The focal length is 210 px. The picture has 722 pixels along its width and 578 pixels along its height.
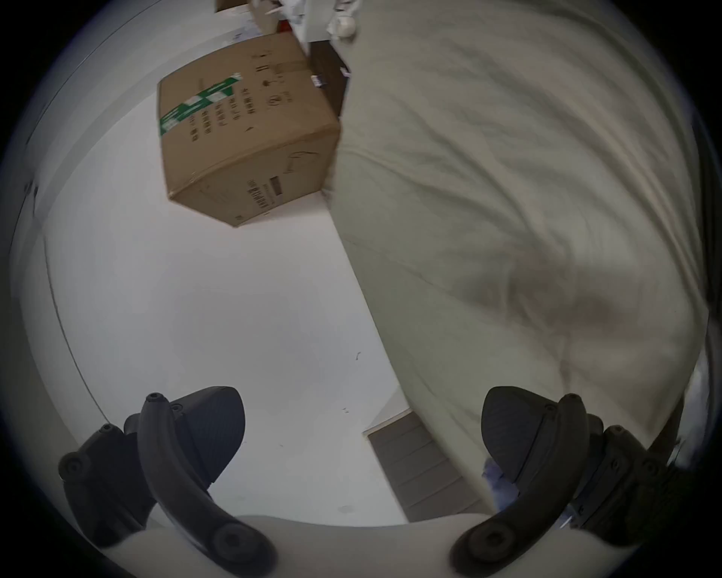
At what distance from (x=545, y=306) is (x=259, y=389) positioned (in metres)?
1.332

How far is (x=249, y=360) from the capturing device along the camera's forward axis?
104.7 centimetres

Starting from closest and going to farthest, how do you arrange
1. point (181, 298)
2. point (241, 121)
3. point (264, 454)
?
point (241, 121) → point (181, 298) → point (264, 454)

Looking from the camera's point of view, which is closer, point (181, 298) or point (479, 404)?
point (479, 404)

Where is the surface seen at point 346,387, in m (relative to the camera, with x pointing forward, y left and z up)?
(1.212, 0.087, -0.594)

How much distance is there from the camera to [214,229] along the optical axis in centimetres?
92.5

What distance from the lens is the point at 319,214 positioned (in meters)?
1.063

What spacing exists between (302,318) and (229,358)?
1.611ft

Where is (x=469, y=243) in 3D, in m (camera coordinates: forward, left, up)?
(0.258, -0.144, 0.061)

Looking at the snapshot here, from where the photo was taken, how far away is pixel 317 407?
117.9 cm

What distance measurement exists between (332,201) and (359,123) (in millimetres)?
511

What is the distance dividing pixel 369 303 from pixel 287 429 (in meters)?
0.987

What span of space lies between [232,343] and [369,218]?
99.5 centimetres

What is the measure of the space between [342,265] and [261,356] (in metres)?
0.680

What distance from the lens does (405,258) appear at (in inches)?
18.10

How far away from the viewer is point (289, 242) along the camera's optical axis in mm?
1043

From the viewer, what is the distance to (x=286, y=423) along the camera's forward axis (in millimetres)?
1139

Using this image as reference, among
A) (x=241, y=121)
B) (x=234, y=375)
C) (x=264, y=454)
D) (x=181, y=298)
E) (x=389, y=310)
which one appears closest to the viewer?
(x=241, y=121)

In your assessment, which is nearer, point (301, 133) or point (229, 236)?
point (301, 133)

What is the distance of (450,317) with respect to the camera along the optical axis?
1.288 feet

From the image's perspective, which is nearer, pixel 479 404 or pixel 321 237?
pixel 479 404

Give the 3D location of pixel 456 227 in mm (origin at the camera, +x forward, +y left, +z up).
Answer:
(266, -130, 84)

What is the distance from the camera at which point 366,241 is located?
67.3 centimetres
